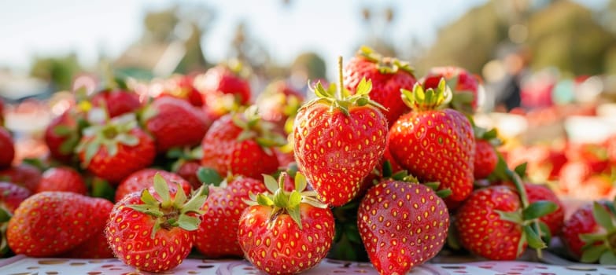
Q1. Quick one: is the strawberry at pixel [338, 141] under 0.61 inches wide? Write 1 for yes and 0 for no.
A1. 0

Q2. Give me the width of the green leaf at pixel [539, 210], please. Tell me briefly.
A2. 0.3 inches or so.

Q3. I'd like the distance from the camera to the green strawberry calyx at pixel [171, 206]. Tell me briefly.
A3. Roughly 12.6 inches from the viewpoint.

